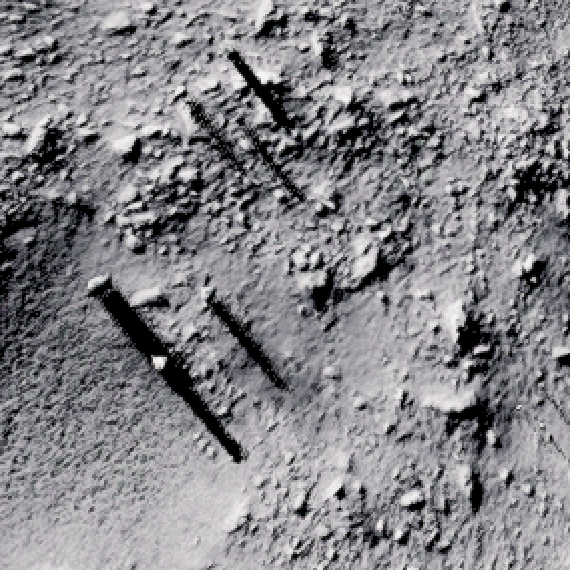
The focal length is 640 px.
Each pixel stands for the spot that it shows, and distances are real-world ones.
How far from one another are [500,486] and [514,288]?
637 millimetres

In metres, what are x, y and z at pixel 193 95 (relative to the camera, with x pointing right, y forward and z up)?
(-0.30, 2.10, 0.65)

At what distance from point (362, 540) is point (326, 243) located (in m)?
0.84

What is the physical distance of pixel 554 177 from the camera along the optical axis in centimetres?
242

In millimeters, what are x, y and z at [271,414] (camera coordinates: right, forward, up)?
(-29, 1891, -341)

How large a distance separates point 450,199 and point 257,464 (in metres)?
1.10

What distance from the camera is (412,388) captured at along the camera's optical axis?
6.64ft

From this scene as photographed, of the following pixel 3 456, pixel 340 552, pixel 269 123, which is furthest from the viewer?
pixel 269 123

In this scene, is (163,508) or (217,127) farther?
(217,127)

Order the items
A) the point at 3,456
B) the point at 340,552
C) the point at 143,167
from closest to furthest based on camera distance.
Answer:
the point at 3,456 < the point at 340,552 < the point at 143,167

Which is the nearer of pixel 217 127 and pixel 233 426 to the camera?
pixel 233 426

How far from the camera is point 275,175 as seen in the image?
2.10 metres

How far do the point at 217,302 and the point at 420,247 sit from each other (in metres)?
0.72

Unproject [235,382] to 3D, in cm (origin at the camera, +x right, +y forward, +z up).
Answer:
(-13, 189, -25)

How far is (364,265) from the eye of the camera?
2.09 metres

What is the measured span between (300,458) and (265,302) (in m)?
0.44

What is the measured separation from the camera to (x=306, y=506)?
6.08ft

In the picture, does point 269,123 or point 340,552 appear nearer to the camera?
point 340,552

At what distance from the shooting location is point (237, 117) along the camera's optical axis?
6.60ft

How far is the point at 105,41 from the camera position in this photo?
2067 mm

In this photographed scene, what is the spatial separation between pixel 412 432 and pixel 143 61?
57.3 inches

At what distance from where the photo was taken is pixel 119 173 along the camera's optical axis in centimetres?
196

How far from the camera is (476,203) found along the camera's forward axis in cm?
229
